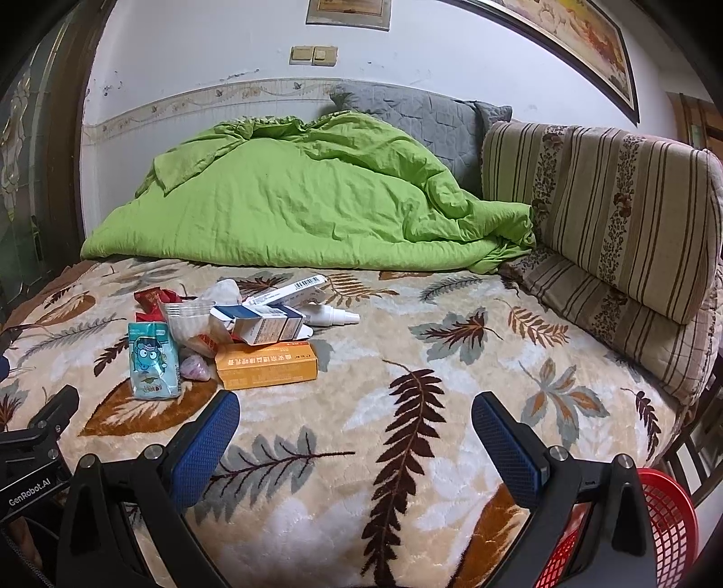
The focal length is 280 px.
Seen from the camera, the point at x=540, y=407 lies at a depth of 24.7 centimetres.
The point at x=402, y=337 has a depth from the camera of 37.0 centimetres.
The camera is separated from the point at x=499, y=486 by 17.1 centimetres.
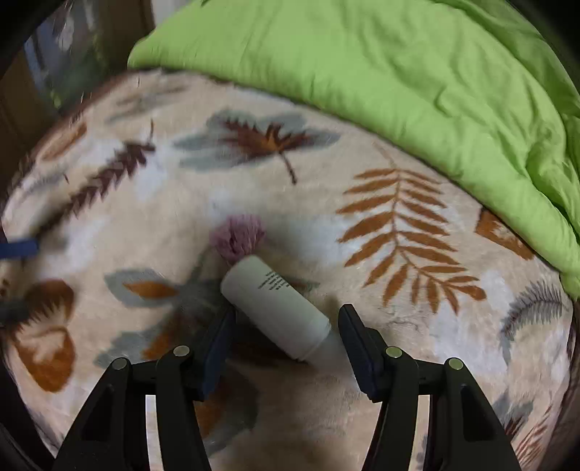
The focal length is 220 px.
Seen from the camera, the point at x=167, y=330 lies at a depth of 11.9 centimetres.
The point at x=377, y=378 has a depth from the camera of 6.5 centimetres.
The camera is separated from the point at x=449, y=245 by 15.2 centimetres.
